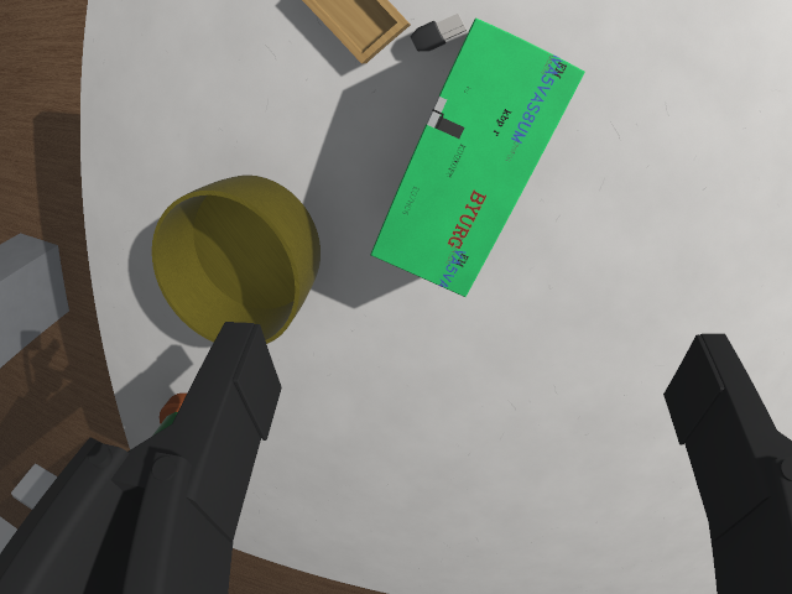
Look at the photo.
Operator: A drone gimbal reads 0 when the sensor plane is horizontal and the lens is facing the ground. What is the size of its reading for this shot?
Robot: around 30°
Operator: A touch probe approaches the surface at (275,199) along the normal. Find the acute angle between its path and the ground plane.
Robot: around 4°
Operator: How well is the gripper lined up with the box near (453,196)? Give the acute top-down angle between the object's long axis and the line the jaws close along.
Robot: around 67°
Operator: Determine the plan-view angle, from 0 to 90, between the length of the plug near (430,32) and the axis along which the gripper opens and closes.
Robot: around 27°
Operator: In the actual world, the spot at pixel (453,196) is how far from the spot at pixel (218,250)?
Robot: around 20 centimeters
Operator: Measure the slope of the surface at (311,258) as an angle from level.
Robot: around 86°
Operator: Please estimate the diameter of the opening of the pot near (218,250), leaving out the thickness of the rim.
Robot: around 11 centimeters
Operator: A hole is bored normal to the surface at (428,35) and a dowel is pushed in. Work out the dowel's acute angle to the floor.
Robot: around 89°
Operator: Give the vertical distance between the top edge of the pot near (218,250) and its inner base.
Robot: around 5 centimeters
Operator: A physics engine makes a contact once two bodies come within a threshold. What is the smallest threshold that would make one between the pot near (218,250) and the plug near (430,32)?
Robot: around 13 centimeters
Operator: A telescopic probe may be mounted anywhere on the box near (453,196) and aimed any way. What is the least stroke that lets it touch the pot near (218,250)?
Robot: around 5 centimeters
